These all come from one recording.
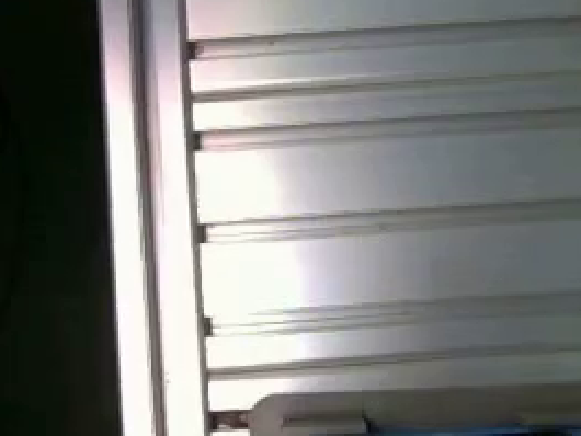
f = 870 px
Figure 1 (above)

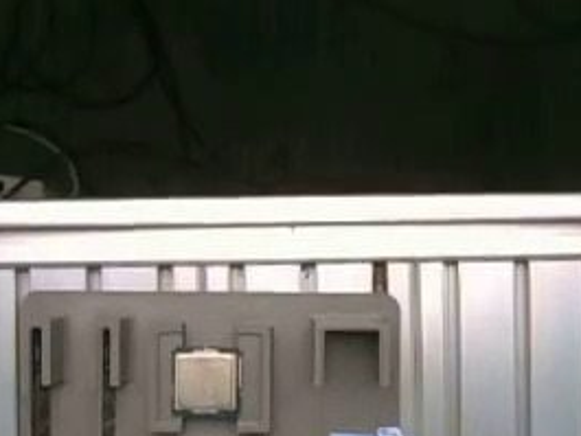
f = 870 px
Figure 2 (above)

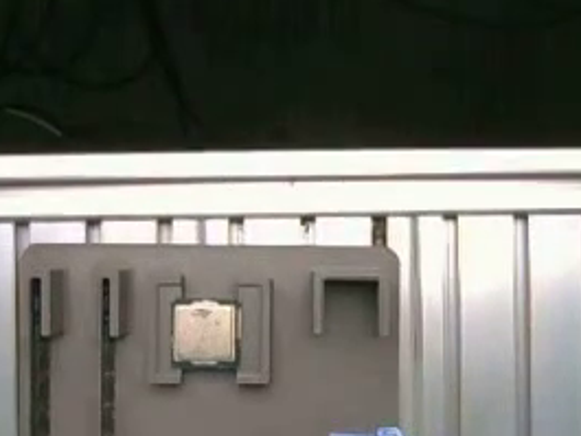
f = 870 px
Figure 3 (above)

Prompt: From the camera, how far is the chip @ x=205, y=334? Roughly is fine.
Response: 46 cm

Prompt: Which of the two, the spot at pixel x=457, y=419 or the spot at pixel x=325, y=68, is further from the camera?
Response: The spot at pixel x=325, y=68

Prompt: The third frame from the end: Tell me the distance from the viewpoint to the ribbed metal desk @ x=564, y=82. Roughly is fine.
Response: 37 cm

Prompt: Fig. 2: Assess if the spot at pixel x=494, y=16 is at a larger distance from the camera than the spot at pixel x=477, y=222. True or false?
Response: True

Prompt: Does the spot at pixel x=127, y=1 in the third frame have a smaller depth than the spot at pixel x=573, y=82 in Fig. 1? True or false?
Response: False

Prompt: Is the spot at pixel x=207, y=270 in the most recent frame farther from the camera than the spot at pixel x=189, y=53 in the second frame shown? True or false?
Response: False

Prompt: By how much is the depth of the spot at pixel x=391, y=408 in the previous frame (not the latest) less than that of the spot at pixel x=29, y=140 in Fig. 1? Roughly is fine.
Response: 76 cm

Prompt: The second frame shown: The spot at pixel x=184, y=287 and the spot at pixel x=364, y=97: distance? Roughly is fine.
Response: 89 cm

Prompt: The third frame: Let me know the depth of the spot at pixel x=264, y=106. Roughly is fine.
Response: 134 cm

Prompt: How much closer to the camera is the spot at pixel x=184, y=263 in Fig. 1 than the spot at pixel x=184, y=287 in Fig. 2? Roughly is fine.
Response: 11 cm

